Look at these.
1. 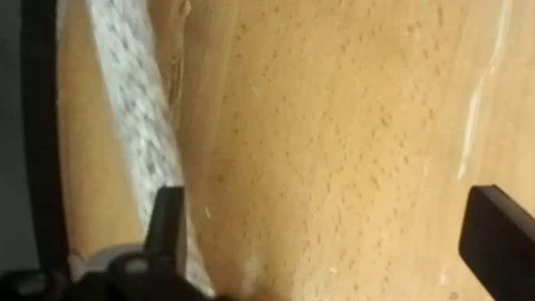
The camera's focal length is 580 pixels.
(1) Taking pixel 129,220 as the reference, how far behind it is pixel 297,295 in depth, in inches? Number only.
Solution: 1.7
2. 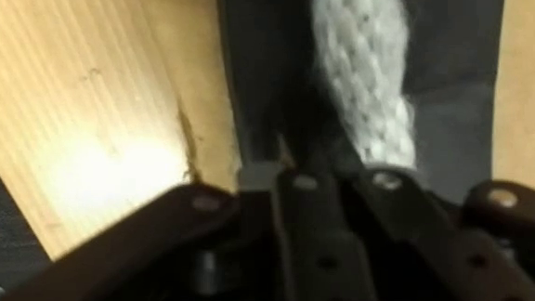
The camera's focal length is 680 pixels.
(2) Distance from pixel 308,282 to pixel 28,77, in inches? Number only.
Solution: 6.1
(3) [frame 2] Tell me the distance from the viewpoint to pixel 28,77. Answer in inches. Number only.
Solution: 8.5
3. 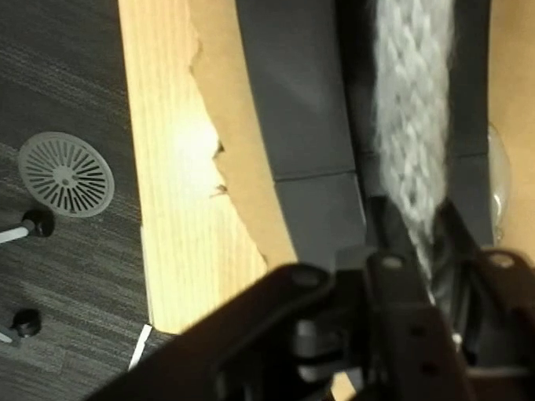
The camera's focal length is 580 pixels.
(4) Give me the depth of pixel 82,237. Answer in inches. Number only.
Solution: 60.6
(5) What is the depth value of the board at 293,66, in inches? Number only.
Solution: 6.1
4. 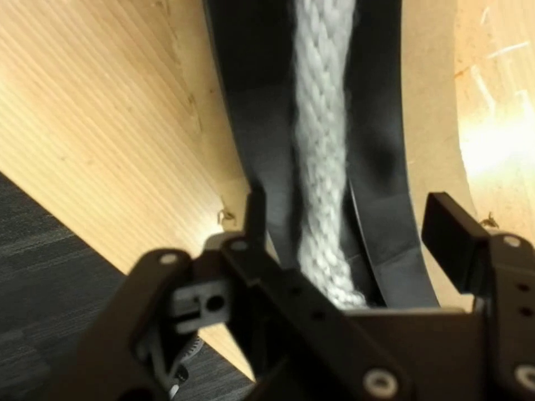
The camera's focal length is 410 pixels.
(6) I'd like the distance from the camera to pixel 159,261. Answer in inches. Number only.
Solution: 4.3
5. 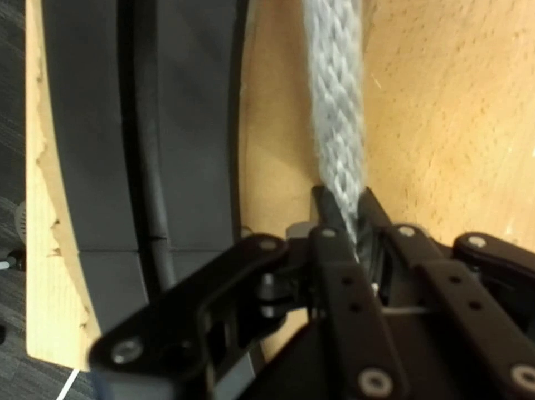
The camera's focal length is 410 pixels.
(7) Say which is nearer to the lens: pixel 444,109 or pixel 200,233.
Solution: pixel 200,233
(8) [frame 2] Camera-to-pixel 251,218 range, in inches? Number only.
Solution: 4.9
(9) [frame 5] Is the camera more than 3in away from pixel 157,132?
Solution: yes
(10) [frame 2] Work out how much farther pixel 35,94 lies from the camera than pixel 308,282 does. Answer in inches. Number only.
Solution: 5.0
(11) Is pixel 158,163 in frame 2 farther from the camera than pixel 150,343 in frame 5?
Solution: yes
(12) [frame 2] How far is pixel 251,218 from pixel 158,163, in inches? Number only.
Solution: 4.9
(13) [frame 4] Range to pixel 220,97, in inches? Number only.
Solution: 5.4
